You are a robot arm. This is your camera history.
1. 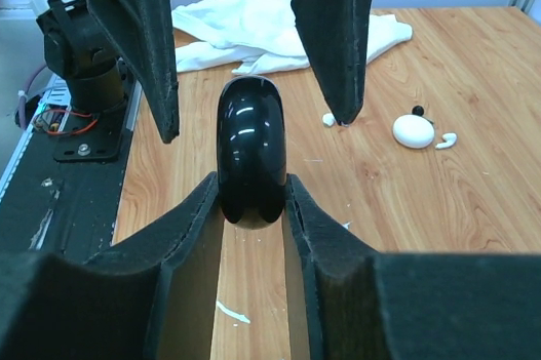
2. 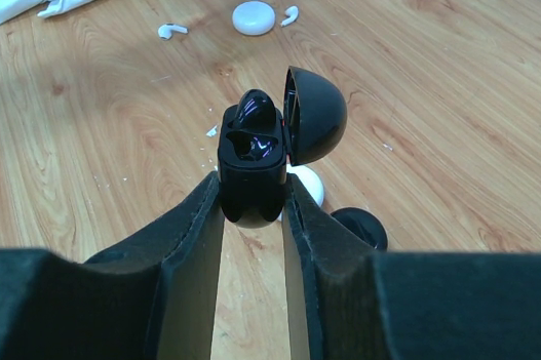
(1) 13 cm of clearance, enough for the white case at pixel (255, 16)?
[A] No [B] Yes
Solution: [B] Yes
